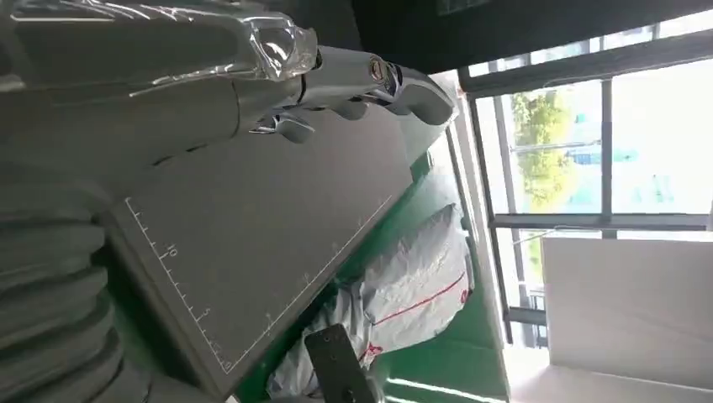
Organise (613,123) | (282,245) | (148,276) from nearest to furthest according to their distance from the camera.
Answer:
(148,276) < (282,245) < (613,123)

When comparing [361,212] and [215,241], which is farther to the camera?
[361,212]

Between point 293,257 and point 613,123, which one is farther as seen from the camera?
point 613,123

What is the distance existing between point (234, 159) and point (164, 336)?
13.2 centimetres

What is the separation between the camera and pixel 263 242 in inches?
11.62

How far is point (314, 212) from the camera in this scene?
343 millimetres

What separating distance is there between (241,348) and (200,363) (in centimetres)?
3.3

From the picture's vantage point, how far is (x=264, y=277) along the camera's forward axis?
29.4 cm

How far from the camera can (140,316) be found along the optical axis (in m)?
0.233

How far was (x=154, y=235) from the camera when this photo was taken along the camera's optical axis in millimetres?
223

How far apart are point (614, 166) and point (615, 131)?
9.22 inches

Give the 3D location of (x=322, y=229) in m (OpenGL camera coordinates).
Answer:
(-0.039, -0.026, -0.352)

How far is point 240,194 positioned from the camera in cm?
27.8

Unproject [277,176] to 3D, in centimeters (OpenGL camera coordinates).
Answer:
(-7.3, 2.3, -30.7)

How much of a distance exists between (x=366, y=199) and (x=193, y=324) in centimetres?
22.3

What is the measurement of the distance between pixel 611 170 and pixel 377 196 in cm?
248.1

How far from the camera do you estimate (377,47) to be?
37.5cm

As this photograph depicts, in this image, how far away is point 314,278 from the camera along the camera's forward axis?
341mm

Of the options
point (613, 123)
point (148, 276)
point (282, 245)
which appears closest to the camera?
point (148, 276)

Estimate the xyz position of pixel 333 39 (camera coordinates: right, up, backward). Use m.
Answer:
(-0.028, 0.157, -0.343)

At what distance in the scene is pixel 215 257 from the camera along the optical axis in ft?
0.851

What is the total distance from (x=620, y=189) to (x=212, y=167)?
2.759 metres

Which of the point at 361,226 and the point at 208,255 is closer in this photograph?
the point at 208,255
